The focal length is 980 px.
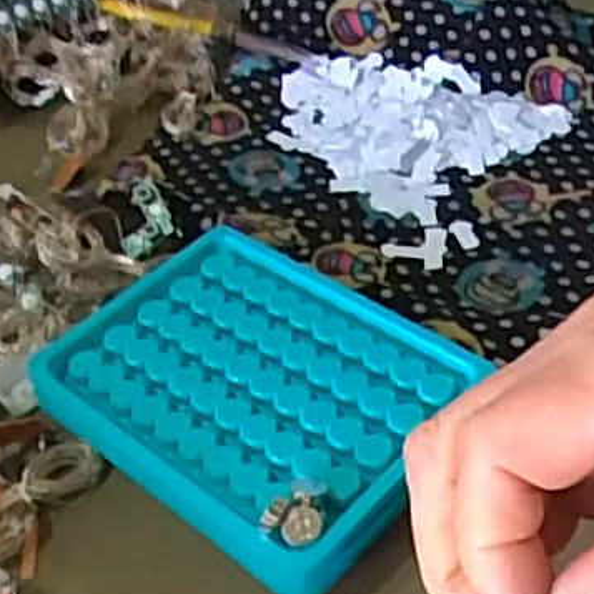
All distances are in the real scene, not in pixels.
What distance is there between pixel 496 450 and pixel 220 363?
0.161 m

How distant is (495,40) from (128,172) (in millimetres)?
180

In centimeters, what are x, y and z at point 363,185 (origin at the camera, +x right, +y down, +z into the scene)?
(2.9, -4.8, 42.1)

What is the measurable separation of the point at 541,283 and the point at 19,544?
20.5cm

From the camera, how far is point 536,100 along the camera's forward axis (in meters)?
0.450

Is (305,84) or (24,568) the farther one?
(305,84)

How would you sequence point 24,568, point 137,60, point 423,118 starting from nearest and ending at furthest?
point 24,568 → point 423,118 → point 137,60

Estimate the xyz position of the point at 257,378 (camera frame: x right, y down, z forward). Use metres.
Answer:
(-0.013, 0.027, 0.327)

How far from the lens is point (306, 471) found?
29.5 cm

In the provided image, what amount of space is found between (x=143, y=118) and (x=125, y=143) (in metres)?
0.016

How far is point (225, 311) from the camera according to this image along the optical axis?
35.4cm

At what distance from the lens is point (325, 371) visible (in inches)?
12.81

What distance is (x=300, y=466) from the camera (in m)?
0.297

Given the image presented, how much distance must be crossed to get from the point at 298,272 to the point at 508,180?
108 millimetres

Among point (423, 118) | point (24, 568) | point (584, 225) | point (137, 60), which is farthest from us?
point (137, 60)

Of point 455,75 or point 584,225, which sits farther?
point 455,75

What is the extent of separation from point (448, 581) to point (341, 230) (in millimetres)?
213

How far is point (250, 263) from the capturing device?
0.370 m

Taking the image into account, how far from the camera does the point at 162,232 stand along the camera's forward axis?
39.5cm

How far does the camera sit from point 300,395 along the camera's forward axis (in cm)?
32.0

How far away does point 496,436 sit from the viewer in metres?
0.188

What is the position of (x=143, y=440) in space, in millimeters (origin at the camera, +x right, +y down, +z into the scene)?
(-49, 46, 317)

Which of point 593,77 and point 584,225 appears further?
point 593,77
